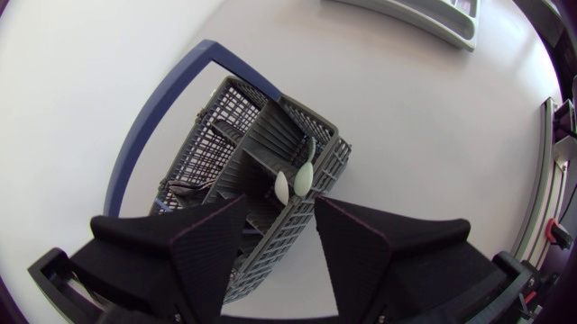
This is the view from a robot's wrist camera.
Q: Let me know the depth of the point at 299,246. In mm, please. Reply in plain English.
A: It's about 252 mm away.
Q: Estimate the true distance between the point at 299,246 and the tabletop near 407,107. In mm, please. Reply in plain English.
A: That's roughly 241 mm.
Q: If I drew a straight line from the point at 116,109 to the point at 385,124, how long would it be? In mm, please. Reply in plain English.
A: The distance is about 666 mm.
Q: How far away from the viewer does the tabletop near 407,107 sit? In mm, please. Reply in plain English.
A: Close to 241 mm.
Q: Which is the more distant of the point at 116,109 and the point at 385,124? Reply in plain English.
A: The point at 116,109 is the more distant one.
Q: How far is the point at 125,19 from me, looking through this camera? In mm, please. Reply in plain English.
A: Close to 348 mm.
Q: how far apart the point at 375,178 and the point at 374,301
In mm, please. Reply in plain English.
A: Close to 216 mm.
